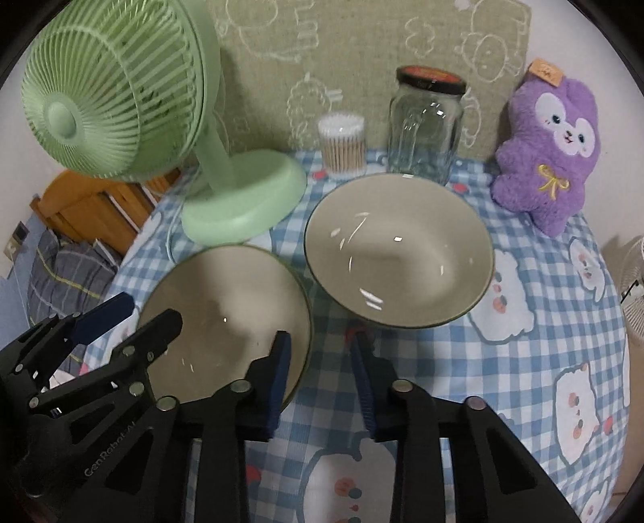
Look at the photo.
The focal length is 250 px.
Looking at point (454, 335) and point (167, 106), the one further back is point (454, 335).
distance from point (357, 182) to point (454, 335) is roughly 5.7 inches
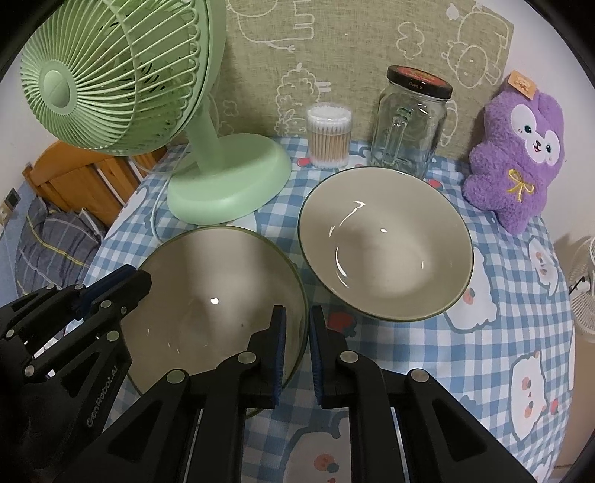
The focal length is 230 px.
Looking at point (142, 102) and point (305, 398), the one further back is point (305, 398).
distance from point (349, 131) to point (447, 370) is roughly 10.6 inches
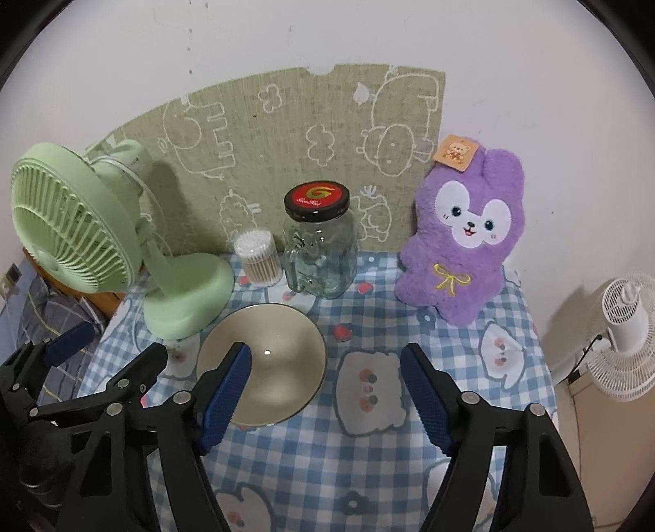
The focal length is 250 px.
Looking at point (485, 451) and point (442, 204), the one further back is point (442, 204).
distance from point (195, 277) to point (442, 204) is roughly 14.2 inches
